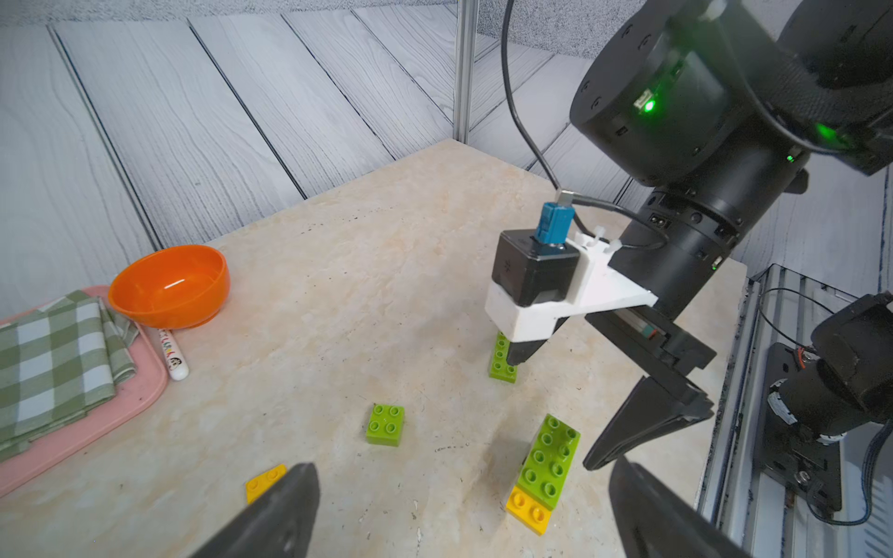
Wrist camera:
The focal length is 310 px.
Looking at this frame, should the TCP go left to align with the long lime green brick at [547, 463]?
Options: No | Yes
No
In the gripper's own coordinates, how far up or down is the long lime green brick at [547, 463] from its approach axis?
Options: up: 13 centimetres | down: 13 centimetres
down: 13 centimetres
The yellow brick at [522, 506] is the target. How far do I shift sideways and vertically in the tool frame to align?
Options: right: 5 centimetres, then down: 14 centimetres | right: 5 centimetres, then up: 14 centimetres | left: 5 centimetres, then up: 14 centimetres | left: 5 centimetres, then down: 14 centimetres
right: 5 centimetres, then down: 14 centimetres
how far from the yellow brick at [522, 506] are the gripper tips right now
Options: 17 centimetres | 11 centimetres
17 centimetres
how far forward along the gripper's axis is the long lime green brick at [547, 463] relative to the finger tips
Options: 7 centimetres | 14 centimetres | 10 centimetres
10 centimetres
